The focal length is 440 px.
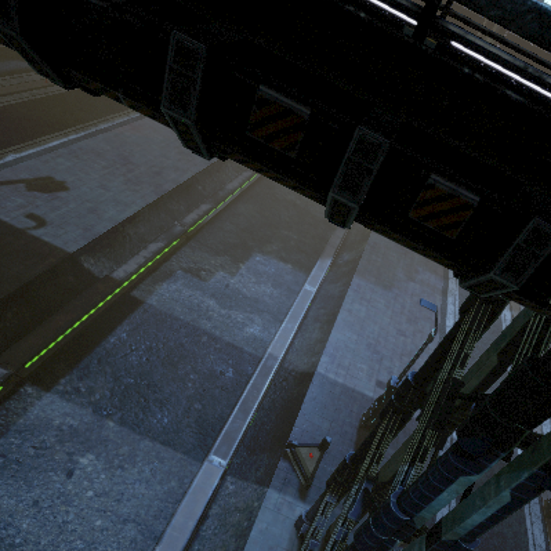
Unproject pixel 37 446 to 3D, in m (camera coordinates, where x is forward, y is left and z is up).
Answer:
(12.94, 6.44, -4.81)

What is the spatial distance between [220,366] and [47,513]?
22.5ft

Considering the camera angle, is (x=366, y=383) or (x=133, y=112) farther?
(x=133, y=112)

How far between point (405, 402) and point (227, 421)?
7964 millimetres

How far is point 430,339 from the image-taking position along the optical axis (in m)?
12.3

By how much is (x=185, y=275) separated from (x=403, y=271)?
11867 millimetres

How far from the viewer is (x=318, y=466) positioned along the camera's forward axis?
12759mm

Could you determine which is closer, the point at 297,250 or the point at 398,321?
the point at 398,321

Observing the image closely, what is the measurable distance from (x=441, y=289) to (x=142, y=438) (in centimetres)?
1745

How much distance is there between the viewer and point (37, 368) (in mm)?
14762

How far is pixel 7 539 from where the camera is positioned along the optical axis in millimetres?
11057

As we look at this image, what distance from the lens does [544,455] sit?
441 centimetres

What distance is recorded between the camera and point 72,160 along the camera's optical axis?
2251 cm

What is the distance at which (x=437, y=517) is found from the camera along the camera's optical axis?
13.0 metres

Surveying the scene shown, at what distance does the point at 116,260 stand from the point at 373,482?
1490 cm

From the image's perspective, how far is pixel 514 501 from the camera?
15.9ft

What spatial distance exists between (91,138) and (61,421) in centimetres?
1586

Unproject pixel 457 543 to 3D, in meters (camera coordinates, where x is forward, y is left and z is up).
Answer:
(5.59, -2.54, -3.76)

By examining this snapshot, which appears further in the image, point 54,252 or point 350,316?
point 350,316

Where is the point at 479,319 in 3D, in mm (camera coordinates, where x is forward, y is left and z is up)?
(6422, -3174, -693)

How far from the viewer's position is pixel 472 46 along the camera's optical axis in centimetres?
246

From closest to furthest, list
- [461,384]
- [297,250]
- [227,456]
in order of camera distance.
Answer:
[461,384]
[227,456]
[297,250]

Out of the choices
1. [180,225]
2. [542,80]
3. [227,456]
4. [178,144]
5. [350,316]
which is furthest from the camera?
[178,144]
